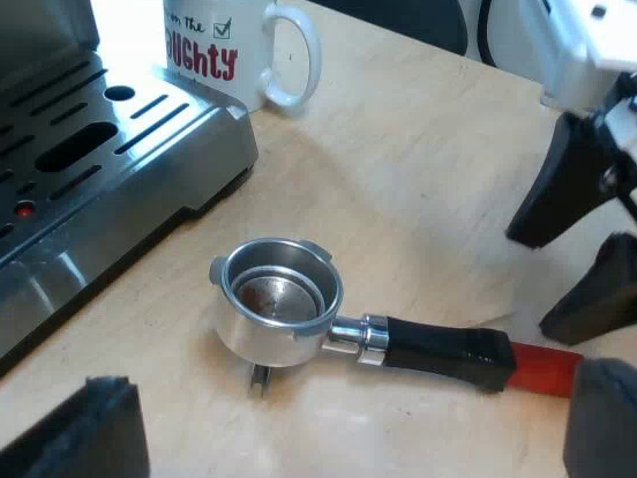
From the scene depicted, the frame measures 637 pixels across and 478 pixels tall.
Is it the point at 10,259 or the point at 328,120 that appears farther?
the point at 328,120

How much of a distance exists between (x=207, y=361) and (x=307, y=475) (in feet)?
0.27

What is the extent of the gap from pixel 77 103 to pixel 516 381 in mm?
303

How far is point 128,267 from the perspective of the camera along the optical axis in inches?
16.41

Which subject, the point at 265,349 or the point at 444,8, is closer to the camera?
the point at 265,349

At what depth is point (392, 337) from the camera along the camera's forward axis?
350 millimetres

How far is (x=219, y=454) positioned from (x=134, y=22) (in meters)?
0.43

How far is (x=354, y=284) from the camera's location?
0.43 m

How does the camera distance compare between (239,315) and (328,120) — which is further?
(328,120)

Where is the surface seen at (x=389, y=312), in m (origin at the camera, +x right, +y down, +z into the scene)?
(0.042, 0.044, 0.413)

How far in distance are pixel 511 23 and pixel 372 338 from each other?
1.24m

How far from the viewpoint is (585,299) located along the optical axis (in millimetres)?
329

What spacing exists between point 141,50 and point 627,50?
437 millimetres

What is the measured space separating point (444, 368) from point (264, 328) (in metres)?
0.11

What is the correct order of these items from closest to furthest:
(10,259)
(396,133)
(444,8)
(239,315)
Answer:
(239,315), (10,259), (396,133), (444,8)

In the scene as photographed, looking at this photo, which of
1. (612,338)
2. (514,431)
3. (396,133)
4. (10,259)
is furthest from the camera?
(396,133)

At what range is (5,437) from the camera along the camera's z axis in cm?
33.0

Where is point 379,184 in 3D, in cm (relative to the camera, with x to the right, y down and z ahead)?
(4.4, -3.9, 50.3)

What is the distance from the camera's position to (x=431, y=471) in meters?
0.34

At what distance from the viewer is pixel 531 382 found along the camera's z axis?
0.37 metres

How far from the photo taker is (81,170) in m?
0.39

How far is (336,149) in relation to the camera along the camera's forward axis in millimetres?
529

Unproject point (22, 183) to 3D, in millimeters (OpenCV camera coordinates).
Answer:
(-155, -29, 376)
